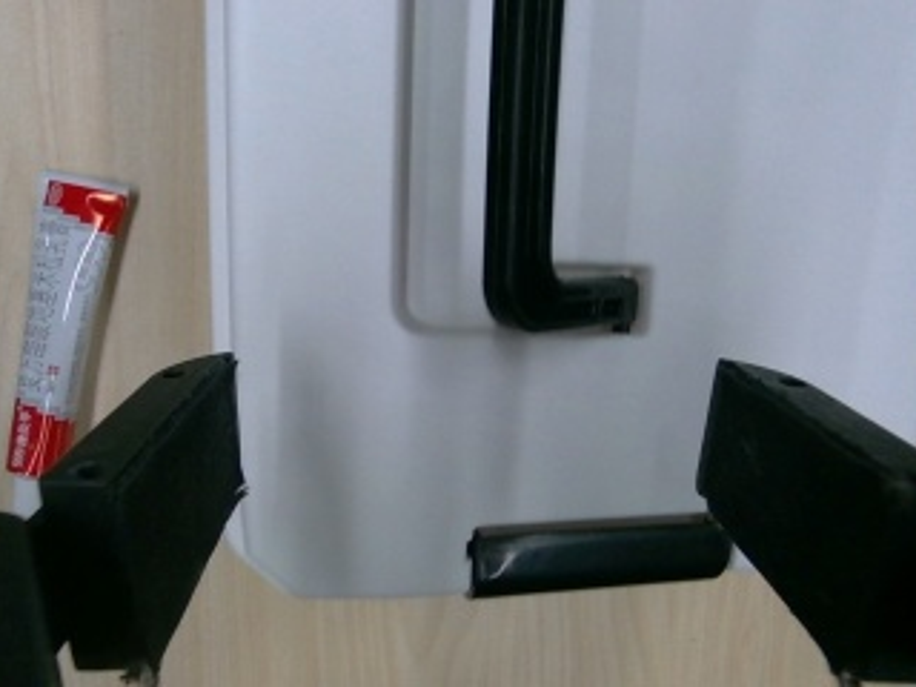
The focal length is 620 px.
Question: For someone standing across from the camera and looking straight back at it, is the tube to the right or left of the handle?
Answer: Right

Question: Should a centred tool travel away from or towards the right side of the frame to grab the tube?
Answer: Away from

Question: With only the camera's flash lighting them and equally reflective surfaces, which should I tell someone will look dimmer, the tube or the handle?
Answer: The tube

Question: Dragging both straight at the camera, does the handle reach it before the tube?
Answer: Yes

